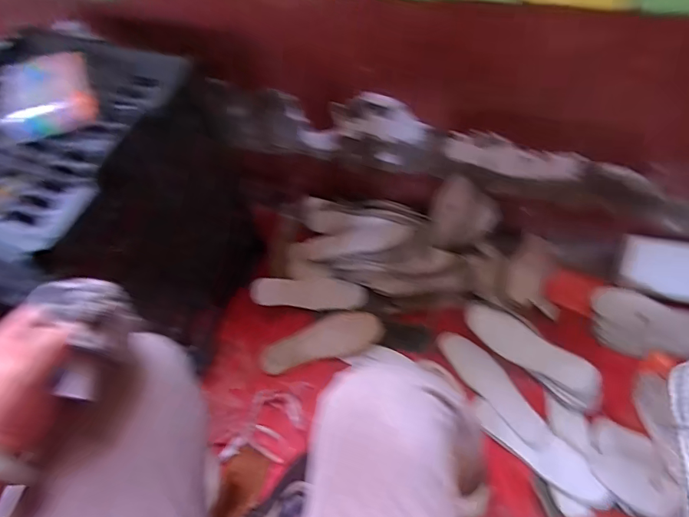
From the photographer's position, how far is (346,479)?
12.95 inches

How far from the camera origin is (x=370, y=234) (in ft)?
3.042

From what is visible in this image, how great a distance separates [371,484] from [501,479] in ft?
1.654

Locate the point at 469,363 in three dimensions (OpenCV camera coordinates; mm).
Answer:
(235, 197, 842)

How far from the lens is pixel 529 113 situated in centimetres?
66.3

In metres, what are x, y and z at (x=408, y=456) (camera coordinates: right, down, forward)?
(0.048, 0.147, 0.333)

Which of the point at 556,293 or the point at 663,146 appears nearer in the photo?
the point at 663,146

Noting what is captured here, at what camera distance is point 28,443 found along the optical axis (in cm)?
33.9

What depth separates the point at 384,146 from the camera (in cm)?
83.2

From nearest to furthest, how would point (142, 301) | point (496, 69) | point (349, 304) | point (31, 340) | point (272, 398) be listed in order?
point (31, 340) < point (496, 69) < point (142, 301) < point (272, 398) < point (349, 304)

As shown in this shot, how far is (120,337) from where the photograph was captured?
1.225 ft

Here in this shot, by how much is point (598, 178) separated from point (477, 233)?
233 mm

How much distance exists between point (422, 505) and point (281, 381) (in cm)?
53.4

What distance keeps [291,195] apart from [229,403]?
1.429ft

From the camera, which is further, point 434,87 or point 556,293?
point 556,293

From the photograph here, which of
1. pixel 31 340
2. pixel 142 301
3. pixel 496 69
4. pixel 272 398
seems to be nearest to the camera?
pixel 31 340

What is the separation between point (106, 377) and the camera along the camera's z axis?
36.7 cm

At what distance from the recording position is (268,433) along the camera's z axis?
787mm

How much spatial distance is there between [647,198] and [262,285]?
0.696 metres

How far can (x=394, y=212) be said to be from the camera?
91.8 cm

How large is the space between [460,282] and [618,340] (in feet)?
0.992

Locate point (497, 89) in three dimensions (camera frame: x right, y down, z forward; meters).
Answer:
(0.227, -0.251, 0.665)

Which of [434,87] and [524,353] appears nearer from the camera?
[434,87]
